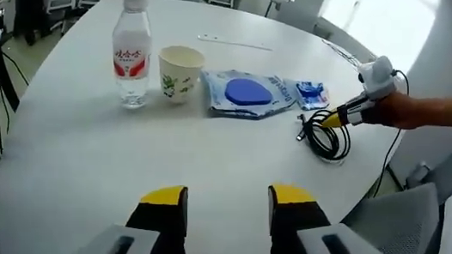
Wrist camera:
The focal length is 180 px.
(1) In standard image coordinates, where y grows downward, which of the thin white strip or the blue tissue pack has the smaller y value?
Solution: The thin white strip.
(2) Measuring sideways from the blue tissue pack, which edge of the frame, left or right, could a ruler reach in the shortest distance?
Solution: Right.
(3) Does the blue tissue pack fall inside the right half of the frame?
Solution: Yes.
